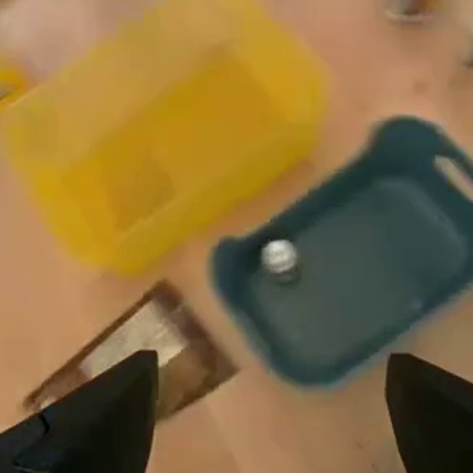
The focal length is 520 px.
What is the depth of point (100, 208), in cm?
37.8
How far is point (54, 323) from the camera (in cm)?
36.4
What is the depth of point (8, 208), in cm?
39.4
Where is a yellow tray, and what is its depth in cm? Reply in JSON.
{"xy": [164, 127], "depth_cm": 38.5}
